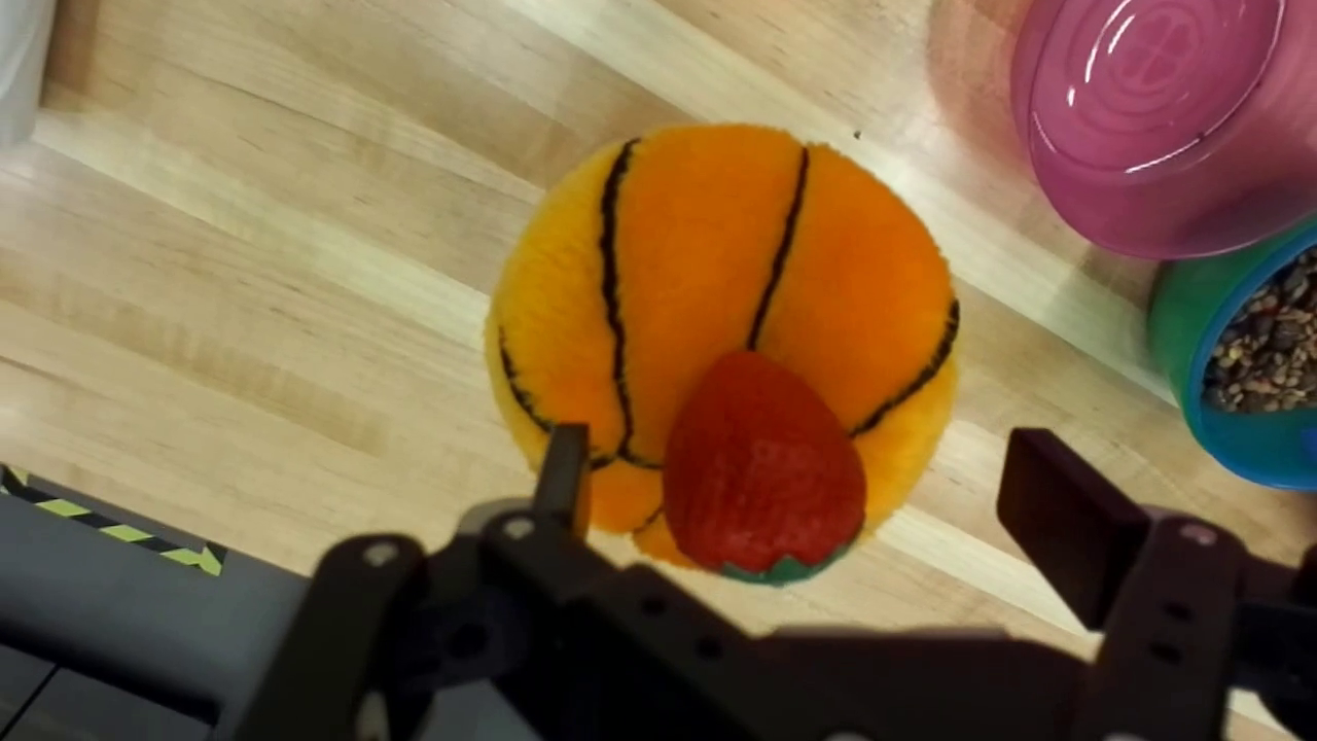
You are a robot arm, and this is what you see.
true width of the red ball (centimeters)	4.1
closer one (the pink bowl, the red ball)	red ball
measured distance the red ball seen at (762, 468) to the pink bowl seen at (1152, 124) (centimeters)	23.1
